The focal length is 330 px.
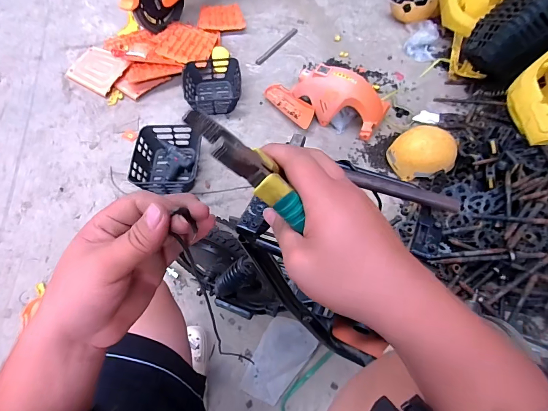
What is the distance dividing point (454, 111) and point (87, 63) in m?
2.114

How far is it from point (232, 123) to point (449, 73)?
4.066 ft

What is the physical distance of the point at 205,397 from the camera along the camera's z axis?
0.925 meters

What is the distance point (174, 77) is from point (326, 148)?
100.5cm

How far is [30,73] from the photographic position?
6.333ft

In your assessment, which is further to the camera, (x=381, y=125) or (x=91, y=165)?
(x=381, y=125)

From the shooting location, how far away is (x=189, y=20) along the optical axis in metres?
2.504

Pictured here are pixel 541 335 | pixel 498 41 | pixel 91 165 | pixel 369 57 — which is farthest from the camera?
pixel 369 57

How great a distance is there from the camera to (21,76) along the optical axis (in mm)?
1904

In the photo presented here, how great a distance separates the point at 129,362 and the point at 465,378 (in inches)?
17.10

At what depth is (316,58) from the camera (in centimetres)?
206.6

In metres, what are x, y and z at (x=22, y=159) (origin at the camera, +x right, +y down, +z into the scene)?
(-1.271, -0.235, 1.506)

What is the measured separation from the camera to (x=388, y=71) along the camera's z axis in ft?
6.577

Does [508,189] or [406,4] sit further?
[406,4]

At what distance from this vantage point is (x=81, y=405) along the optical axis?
243 mm

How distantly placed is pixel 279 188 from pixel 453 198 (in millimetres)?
1319

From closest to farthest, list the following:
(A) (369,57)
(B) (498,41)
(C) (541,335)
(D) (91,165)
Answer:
(C) (541,335) < (D) (91,165) < (B) (498,41) < (A) (369,57)

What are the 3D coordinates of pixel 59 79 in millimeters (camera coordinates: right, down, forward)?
(-1328, -777, 1901)

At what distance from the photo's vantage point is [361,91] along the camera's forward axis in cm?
156.0

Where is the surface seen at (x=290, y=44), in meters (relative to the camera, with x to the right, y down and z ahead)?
(0.090, -1.024, 2.167)

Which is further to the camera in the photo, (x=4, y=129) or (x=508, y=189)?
(x=4, y=129)

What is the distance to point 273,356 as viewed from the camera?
3.312ft

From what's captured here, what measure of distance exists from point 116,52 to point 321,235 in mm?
2240
